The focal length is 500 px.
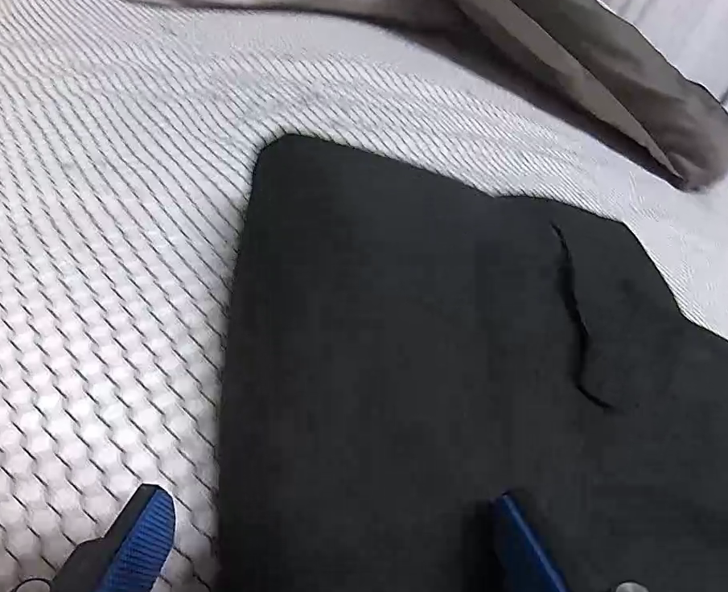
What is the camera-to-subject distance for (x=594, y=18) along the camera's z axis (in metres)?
0.510

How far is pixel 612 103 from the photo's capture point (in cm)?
56.6

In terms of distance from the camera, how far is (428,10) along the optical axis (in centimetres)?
58.9

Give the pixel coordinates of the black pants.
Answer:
(426,417)

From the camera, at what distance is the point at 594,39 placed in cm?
51.8

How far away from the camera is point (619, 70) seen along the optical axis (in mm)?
533

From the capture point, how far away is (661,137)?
575mm

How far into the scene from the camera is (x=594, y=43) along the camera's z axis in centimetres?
52.1
